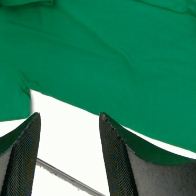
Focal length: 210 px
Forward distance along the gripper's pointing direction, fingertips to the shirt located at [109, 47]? For the fingertips to be even with the shirt located at [109, 47], the arm must advance 0.214 m.
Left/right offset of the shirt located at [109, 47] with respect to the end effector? Lining my fingers up with the shirt located at [109, 47] takes a sideways move of 0.070 m right.
